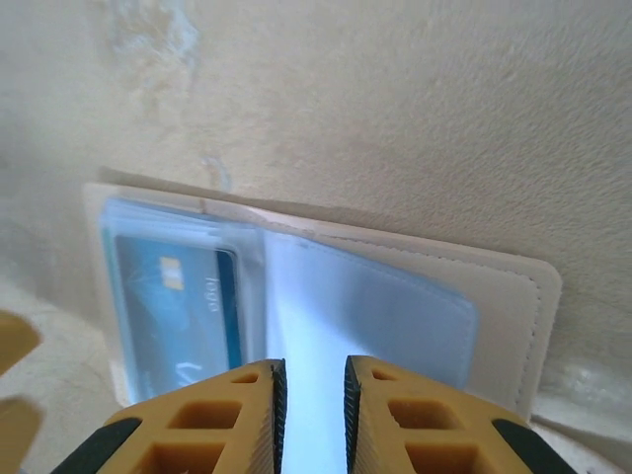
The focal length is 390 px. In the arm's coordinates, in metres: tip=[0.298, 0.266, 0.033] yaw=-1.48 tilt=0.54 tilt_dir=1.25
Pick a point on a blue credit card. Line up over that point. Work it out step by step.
Blue credit card: pixel (176, 298)
Spot straight below the gripper: (353, 335)
Gap right in the picture ≈ -0.061 m
Gap up in the picture ≈ 0.003 m
Picture right, in the arm's axes = (cos(yaw), sin(yaw)) = (cos(-1.48), sin(-1.48)) = (0.091, -0.996)
Picture up, in the arm's axes = (-sin(yaw), cos(yaw)) = (0.996, 0.091)
Move = gap right × picture right + gap up × picture up = -0.061 × (0.091, -0.996) + 0.003 × (0.996, 0.091) = (-0.003, 0.061) m
Goal = tip + move = (0.298, 0.266) + (-0.003, 0.061) = (0.295, 0.327) m
Distance to move = √((-0.003)² + 0.061²) = 0.061 m
Lined up to begin with (within 0.02 m)? 0.061 ≥ 0.02, so no
